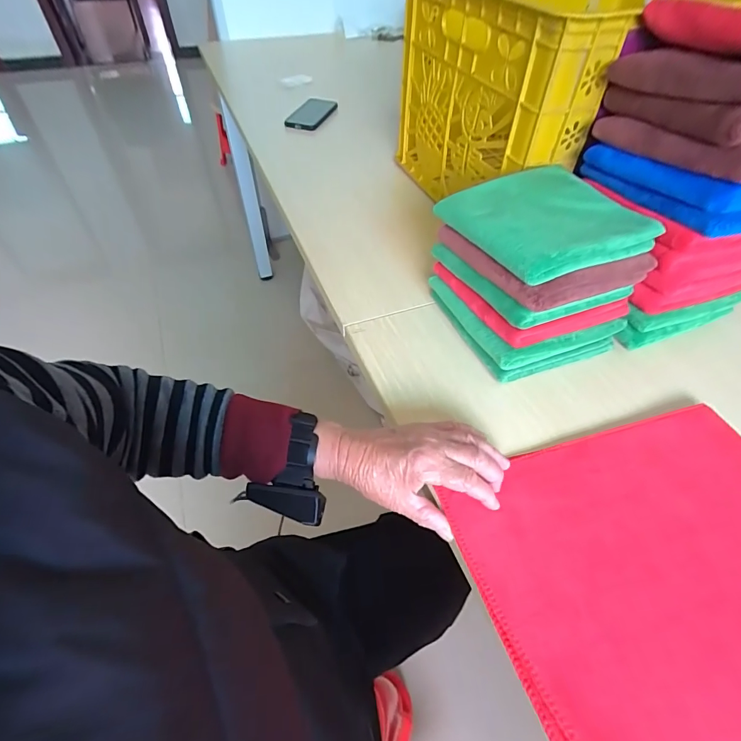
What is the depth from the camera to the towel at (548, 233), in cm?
43.3
